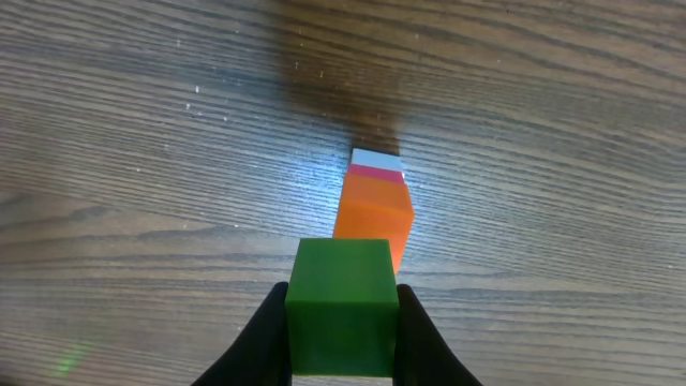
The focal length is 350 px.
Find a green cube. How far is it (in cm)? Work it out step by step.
Position in the image: (341, 296)
Edge pixels: (285, 307), (398, 307)
Span in pixels = 398 - 285 = 113 px
Real span ~ 2.7 cm
Depth = focal length * real span / span in pixels = 350 * 2.7 / 113 = 8.4 cm
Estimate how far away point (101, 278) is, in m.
0.236
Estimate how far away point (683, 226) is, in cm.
19.8
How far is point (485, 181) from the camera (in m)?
0.193
